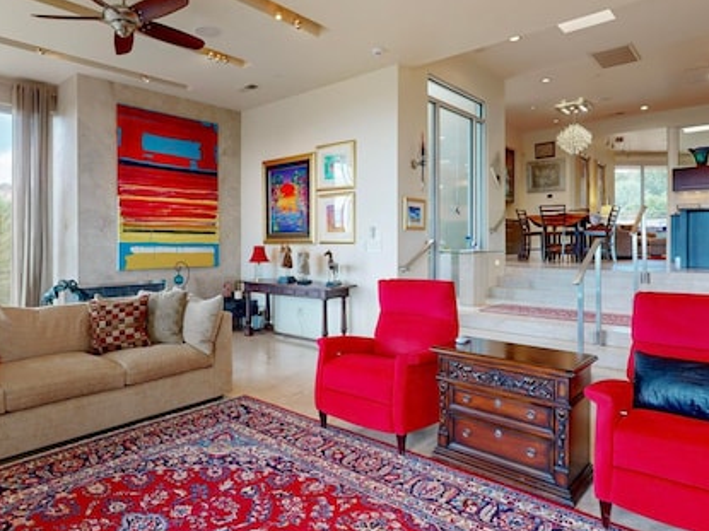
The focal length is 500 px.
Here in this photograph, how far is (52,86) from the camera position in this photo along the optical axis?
5.80 m

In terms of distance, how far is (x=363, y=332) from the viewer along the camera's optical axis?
20.0 feet

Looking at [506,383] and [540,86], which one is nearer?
[506,383]

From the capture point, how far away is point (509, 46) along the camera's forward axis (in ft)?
20.2

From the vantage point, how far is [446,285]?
148 inches

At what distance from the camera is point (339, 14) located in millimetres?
4209

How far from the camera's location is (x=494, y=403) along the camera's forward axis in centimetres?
294

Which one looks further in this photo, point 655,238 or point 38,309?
point 655,238

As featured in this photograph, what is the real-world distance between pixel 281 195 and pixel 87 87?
2.69 m

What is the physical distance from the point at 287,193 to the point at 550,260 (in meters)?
5.63

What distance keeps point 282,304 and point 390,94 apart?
122 inches

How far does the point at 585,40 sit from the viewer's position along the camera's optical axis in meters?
6.03

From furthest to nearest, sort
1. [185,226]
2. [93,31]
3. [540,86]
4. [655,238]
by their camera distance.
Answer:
1. [655,238]
2. [540,86]
3. [185,226]
4. [93,31]

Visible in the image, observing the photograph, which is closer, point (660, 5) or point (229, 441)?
point (229, 441)

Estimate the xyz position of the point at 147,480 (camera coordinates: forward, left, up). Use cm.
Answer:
(276, 115, -118)

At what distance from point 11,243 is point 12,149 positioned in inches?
43.5

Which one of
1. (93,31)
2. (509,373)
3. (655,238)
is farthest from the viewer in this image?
(655,238)

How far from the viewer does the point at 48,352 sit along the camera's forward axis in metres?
3.58

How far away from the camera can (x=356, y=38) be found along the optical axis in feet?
15.6

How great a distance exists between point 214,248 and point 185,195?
88cm

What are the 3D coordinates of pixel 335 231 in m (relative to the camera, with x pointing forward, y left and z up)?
(6.27, 0.25, 0.43)

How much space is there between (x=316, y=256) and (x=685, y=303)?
4.26m

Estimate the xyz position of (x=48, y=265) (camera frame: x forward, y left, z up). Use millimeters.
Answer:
(5771, 3678, 1)
